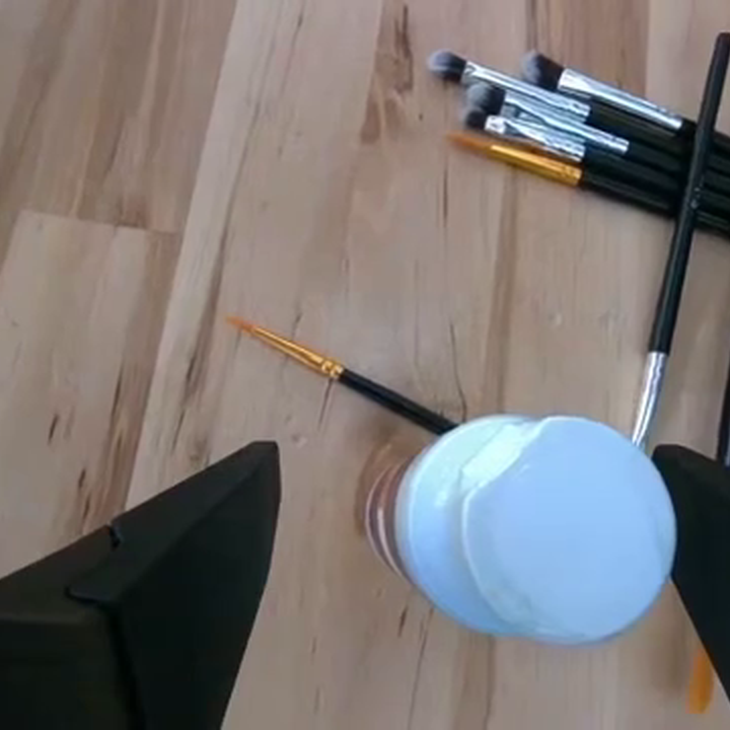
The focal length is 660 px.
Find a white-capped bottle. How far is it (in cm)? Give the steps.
Position in the image: (534, 522)
Edges: (518, 638), (526, 417)
Apparent size = √((526 - 518)² + (638 - 417)²) = 221 px
Real size ≈ 2.6 cm
Distance = focal length × real size / apparent size = 660 × 2.6 / 221 = 7.8 cm
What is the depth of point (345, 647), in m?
0.164
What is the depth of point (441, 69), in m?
0.201
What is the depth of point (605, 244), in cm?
19.7
